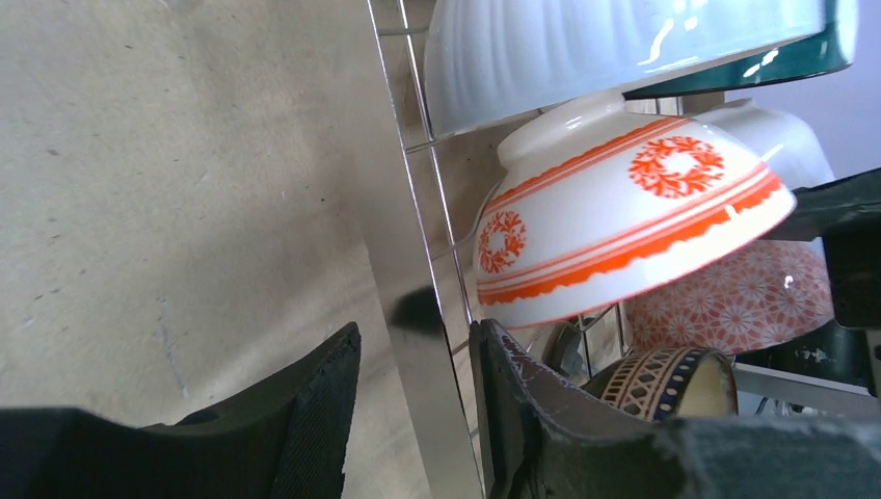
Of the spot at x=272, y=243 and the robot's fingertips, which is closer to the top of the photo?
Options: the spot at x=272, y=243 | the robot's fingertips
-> the spot at x=272, y=243
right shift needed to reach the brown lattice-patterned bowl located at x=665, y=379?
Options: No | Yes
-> Yes
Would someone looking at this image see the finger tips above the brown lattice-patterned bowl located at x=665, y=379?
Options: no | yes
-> yes
